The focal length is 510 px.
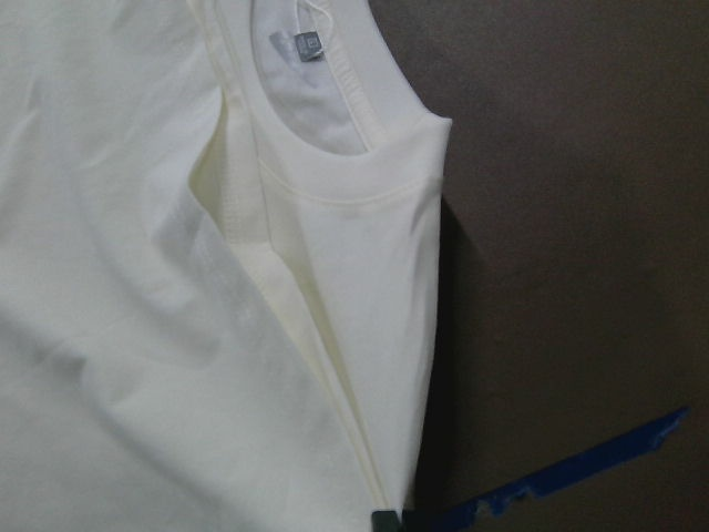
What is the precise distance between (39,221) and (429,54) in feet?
0.734

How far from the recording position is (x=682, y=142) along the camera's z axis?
20.9cm

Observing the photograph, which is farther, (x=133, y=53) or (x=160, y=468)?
(x=133, y=53)

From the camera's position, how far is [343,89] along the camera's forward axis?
24.3 centimetres

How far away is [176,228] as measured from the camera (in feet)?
0.857

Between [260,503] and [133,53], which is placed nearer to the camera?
[260,503]

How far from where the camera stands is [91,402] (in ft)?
0.833

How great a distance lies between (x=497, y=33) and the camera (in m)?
0.229

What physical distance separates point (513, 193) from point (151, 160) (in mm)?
181

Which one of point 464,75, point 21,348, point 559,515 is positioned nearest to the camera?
point 559,515

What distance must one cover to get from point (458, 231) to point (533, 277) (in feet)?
0.124

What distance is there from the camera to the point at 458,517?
0.705 feet

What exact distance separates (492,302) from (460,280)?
16 mm

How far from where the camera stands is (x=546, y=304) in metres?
0.217

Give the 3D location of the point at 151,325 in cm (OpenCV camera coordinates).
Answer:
(-10.5, 3.1, 26.2)

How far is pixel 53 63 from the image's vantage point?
283 millimetres

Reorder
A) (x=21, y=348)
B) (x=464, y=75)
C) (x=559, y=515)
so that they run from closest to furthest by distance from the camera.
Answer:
(x=559, y=515)
(x=464, y=75)
(x=21, y=348)

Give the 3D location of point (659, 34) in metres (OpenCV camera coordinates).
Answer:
(0.127, -0.096, 0.214)

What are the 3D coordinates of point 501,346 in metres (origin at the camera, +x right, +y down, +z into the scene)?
(0.062, 0.035, 0.220)

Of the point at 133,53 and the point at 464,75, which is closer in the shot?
the point at 464,75

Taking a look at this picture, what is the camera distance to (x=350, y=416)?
0.640 feet

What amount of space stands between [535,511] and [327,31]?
233 mm

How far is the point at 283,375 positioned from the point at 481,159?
0.434ft
